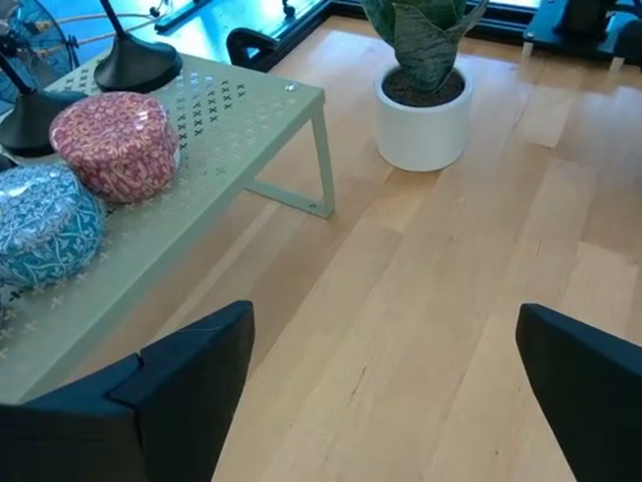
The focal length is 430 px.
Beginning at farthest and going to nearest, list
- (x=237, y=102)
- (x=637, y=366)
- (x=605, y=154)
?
(x=605, y=154)
(x=237, y=102)
(x=637, y=366)

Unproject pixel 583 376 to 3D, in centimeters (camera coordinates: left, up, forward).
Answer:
(-4.9, -2.5, 7.8)

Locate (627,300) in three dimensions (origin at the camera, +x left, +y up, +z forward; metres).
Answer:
(-0.244, -0.047, 0.328)

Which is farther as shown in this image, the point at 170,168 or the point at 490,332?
the point at 490,332

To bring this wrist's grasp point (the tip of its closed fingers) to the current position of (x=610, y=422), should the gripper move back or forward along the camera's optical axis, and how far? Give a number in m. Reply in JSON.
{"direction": "back", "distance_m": 0.038}

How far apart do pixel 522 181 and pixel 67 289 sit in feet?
1.285

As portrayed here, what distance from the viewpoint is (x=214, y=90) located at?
1.089 ft

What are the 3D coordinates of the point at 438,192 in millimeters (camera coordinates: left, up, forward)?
(-117, 48, 426)

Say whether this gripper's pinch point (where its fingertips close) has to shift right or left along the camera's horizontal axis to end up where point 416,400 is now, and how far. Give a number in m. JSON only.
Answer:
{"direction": "right", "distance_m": 0.052}

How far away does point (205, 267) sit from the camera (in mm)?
405

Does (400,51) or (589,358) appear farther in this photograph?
(400,51)

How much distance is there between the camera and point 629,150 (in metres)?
0.428

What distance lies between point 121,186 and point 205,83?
5.16 inches

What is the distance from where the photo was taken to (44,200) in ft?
0.704

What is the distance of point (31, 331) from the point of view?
214mm

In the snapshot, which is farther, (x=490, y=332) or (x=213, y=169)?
(x=490, y=332)

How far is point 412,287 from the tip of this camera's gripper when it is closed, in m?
0.261

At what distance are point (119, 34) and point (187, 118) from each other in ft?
0.336

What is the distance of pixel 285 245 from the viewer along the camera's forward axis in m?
0.408

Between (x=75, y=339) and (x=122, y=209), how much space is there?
0.083 meters

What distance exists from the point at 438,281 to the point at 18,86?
340 mm

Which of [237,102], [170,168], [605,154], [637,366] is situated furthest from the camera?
[605,154]

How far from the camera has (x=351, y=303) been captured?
14.19 inches

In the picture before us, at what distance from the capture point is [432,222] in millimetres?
402

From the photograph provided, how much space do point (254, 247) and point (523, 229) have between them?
24.8cm

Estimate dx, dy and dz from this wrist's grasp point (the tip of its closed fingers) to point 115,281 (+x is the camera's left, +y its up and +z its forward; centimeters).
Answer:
(12.1, -0.1, 11.8)

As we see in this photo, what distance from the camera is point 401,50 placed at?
0.356 m
